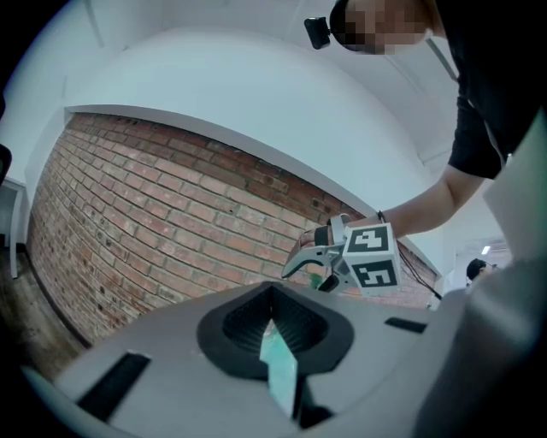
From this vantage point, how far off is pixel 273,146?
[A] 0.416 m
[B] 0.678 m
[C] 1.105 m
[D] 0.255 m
[A]
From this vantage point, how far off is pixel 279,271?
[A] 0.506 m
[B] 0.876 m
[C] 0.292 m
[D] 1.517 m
[A]
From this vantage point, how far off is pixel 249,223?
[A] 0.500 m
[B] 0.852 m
[A]
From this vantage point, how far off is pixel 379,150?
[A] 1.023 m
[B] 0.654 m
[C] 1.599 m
[B]
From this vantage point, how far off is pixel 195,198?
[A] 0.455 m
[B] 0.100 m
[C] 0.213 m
[A]
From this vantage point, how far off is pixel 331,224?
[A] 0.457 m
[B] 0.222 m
[B]
